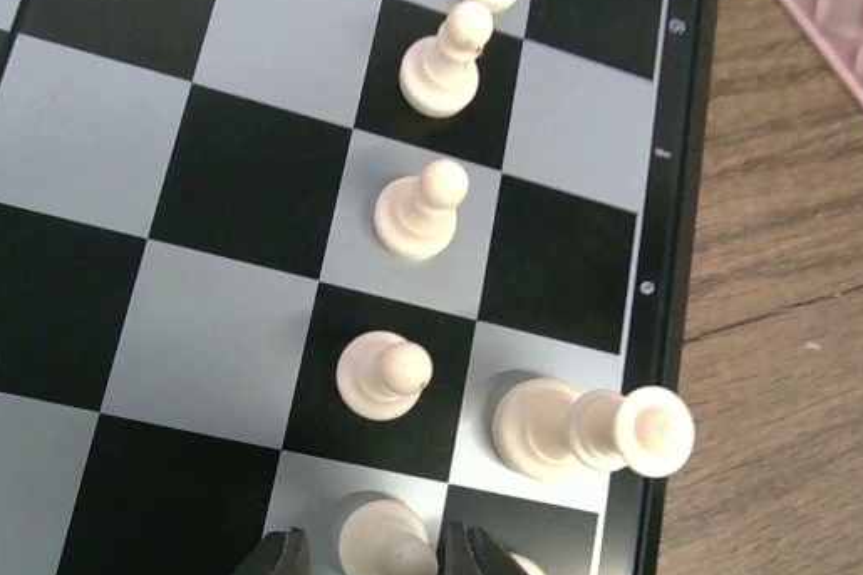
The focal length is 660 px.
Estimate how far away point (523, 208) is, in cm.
13.4
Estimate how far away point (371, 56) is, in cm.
13.2
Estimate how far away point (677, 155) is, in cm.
14.4
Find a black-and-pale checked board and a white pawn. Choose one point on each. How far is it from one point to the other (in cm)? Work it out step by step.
Black-and-pale checked board: pixel (121, 138), depth ≈ 11.9 cm
White pawn: pixel (438, 72), depth ≈ 12.6 cm
Gap in the image plane ≈ 6.0 cm
Depth gap = 12.6 − 11.9 = 0.7 cm
Straight-line distance = √(gap in the image plane² + depth gap²) = √(6.0² + 0.7²) = 6.0 cm
